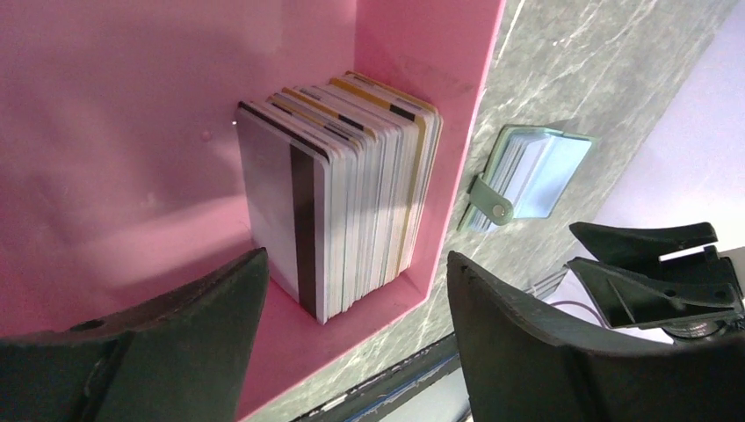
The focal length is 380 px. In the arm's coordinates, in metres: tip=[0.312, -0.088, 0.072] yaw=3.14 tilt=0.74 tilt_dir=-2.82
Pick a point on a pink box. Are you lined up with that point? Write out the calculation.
Pink box: at (127, 75)
Where the gripper would land if lowered vertically: (350, 253)
Gap right in the picture ≈ -0.045 m
Gap up in the picture ≈ 0.067 m
Picture right, in the arm's axes = (cos(yaw), sin(yaw)) = (cos(3.14), sin(3.14)) = (-1.000, 0.002)
Picture up, in the arm's axes = (-sin(yaw), cos(yaw)) = (-0.002, -1.000)
Move = gap right × picture right + gap up × picture up = -0.045 × (-1.000, 0.002) + 0.067 × (-0.002, -1.000) = (0.045, -0.067) m
Goal = tip + move = (0.312, -0.088) + (0.045, -0.067) = (0.357, -0.155) m
Length of the move = √(0.045² + (-0.067)²) = 0.081 m
Lined up (within 0.02 m)? 0.081 ≥ 0.02, so no
